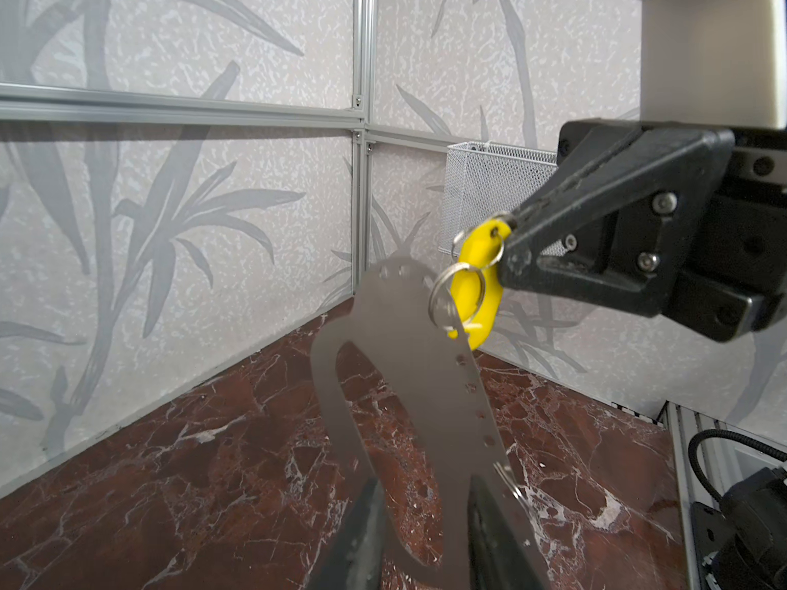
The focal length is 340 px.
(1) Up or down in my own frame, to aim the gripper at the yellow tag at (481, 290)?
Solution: Move up.
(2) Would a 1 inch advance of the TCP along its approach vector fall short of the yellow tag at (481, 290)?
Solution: Yes.
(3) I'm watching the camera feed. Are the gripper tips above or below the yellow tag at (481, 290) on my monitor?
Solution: The gripper tips appear below the yellow tag at (481, 290) in the camera image.
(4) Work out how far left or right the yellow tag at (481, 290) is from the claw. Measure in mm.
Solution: Looks like 21 millimetres to the right.
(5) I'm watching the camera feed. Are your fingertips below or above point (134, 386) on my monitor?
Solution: The fingertips appear below point (134, 386) in the picture.
